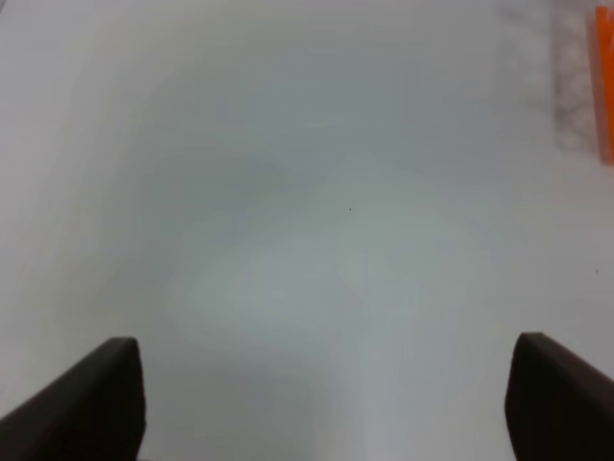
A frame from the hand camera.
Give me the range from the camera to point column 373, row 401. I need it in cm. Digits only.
33.3

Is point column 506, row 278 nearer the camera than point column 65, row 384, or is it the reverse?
point column 65, row 384

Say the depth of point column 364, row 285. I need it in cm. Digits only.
36.6

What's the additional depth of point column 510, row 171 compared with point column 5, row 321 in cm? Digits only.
9.3

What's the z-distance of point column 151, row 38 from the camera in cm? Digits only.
44.4

